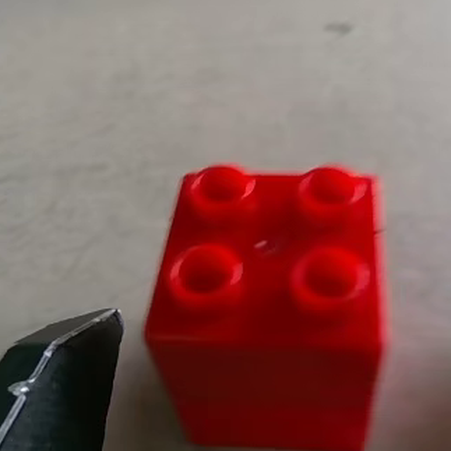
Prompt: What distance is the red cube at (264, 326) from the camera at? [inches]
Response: 3.0 in

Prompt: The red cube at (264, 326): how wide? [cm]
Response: 3.1 cm

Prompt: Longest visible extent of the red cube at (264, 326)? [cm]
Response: 4.6 cm

